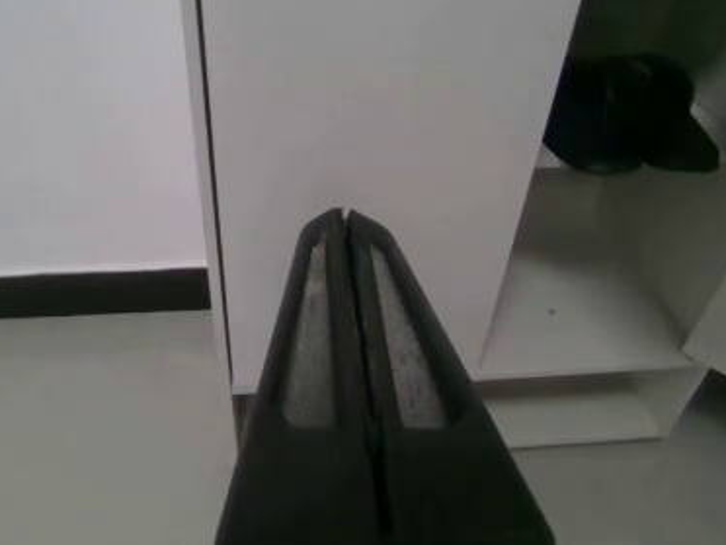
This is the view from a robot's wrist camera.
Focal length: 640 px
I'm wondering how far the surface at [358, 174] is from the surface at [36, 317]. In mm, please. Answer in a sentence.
The straight-line distance between the surface at [36, 317] and the surface at [358, 174] is 551 millimeters.
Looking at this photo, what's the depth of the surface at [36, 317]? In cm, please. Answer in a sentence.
The distance from the camera to the surface at [36, 317] is 77.9 centimeters.
